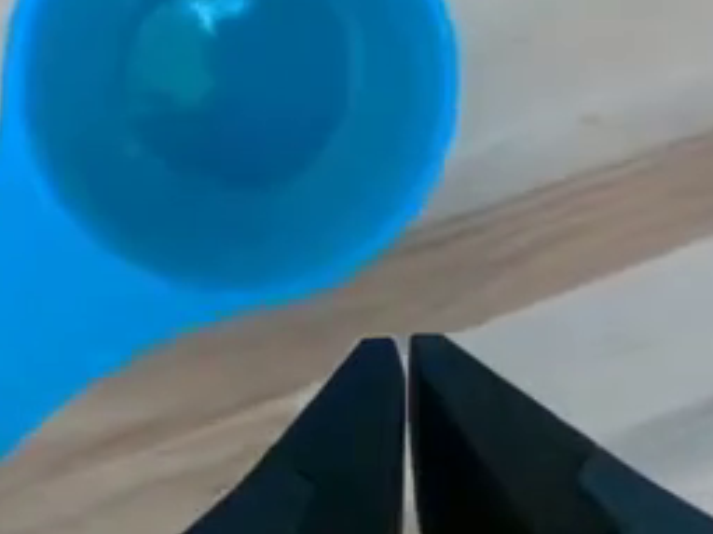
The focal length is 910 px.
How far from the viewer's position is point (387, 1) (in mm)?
182

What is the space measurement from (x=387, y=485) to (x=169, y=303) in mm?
116

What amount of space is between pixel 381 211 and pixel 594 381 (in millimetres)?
105

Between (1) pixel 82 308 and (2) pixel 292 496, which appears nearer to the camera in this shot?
(2) pixel 292 496

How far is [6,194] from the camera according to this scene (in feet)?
0.557

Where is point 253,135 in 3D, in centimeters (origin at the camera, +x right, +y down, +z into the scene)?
(-2.4, -3.0, 20.7)

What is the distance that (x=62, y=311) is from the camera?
0.582 ft

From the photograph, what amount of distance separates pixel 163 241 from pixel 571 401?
0.420 feet

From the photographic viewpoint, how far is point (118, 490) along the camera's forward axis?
245 millimetres

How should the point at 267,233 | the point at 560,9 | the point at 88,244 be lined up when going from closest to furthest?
1. the point at 88,244
2. the point at 267,233
3. the point at 560,9

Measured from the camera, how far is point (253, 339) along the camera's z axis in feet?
0.787

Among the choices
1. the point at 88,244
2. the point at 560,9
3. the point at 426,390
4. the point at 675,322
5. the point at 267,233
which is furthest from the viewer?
the point at 675,322

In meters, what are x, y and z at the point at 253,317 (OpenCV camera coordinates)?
(-0.028, 0.013, 0.239)

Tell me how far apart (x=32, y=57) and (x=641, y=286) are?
0.169m

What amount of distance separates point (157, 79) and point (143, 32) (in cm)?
1.1

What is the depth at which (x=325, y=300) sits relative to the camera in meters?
0.240

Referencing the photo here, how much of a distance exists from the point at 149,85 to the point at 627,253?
0.440 ft

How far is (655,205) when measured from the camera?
0.247 m

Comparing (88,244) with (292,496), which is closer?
(292,496)

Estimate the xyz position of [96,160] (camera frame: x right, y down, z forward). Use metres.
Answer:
(-0.056, -0.023, 0.190)

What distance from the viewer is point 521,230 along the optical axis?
24.3 centimetres

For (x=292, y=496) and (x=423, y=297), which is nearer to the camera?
(x=292, y=496)

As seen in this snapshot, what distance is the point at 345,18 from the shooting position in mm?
194
